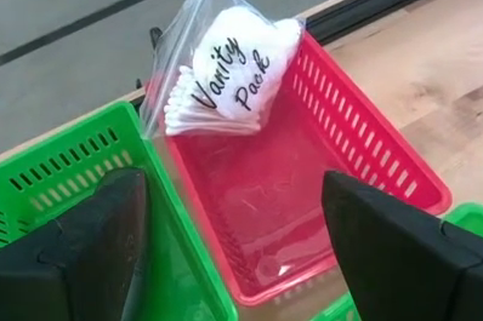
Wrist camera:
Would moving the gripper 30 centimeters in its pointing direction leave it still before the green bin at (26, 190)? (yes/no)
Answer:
No
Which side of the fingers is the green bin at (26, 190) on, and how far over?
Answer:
For the fingers to line up with the green bin at (26, 190), the hand should shift 129 millimeters to the left.
